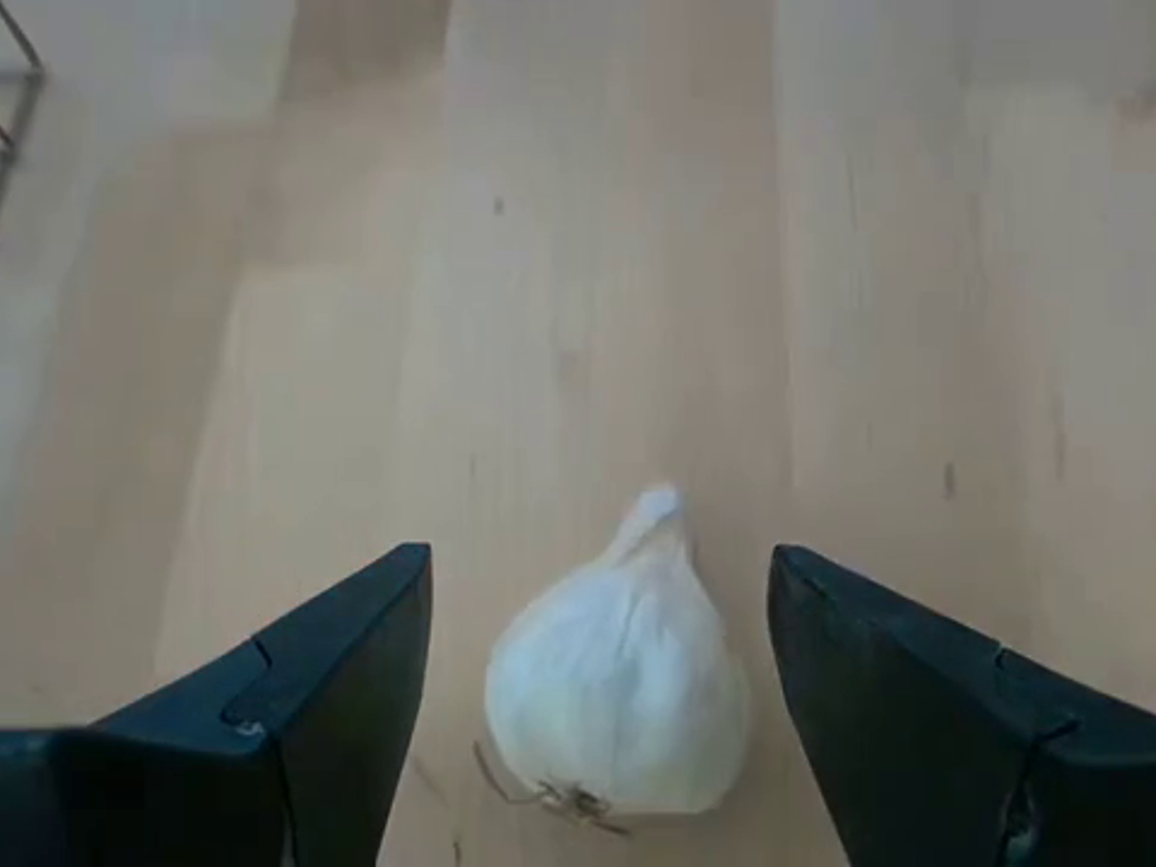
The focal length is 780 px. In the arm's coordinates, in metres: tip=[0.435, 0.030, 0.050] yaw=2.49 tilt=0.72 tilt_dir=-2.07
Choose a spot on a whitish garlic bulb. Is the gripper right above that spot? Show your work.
Whitish garlic bulb: pixel (620, 689)
Spot straight below the gripper: (617, 612)
Offset right in the picture ≈ 0.000 m
Offset up in the picture ≈ -0.014 m
Picture right, in the arm's axes = (cos(yaw), sin(yaw)) = (cos(2.49), sin(2.49)) = (-0.795, 0.606)
Picture up, in the arm's axes = (-sin(yaw), cos(yaw)) = (-0.606, -0.795)
Move = offset right × picture right + offset up × picture up = 0.000 × (-0.795, 0.606) + (-0.014) × (-0.606, -0.795) = (0.008, 0.011) m
Target = tip + move = (0.435, 0.030) + (0.008, 0.011) = (0.443, 0.041) m
Distance to move = √(0.008² + 0.011²) = 0.014 m
Lined up (within 0.02 m)? 0.014 < 0.02, so yes
